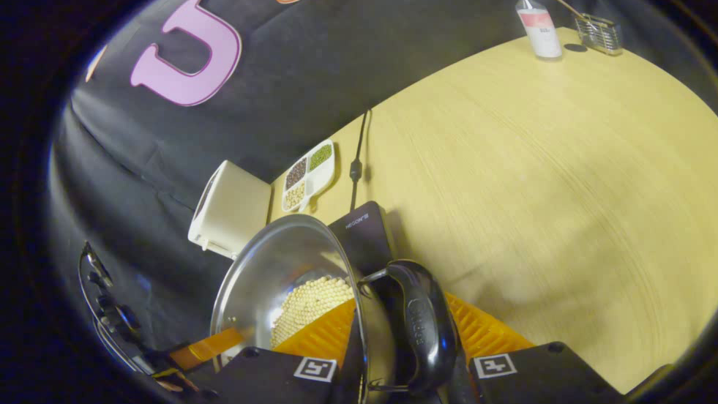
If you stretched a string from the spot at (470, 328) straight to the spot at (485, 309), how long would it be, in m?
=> 0.122 meters
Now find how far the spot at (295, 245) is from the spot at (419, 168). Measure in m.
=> 0.205 meters
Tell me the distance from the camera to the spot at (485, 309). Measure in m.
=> 0.177 meters
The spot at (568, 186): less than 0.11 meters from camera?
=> no
